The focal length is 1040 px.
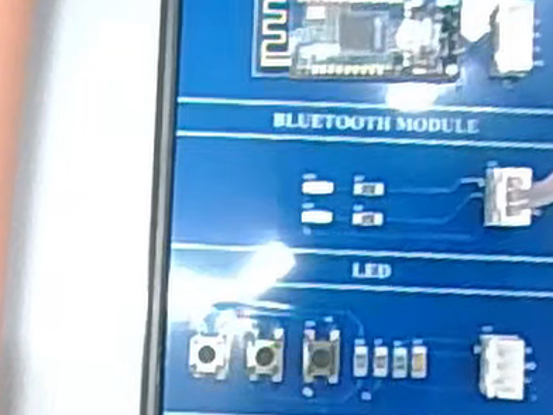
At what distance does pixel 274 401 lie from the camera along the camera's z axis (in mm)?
192

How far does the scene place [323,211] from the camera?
193 mm

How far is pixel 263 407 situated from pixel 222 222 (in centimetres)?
3.5

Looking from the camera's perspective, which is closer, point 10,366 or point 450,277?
point 450,277

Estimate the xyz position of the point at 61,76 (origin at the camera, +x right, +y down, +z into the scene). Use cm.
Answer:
(-4.8, -2.9, 23.3)

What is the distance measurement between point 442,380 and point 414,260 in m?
0.02

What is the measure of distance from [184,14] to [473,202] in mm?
64

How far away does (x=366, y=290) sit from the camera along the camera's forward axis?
0.631 feet

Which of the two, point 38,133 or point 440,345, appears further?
point 38,133

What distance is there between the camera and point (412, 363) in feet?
0.63

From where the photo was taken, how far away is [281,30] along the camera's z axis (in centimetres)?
19.0

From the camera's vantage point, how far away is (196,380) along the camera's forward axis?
0.632 feet

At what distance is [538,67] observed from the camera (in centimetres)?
19.1

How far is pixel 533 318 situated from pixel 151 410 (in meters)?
0.07

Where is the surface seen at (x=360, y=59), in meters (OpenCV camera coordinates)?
(0.015, -0.027, 0.189)

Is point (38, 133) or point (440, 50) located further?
point (38, 133)

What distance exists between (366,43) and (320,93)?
0.51 inches

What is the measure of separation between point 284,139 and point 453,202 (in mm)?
34

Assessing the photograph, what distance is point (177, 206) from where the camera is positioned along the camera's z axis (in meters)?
0.19

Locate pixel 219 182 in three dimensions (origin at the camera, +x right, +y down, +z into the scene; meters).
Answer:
(-0.011, -0.005, 0.194)

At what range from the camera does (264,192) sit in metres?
0.19
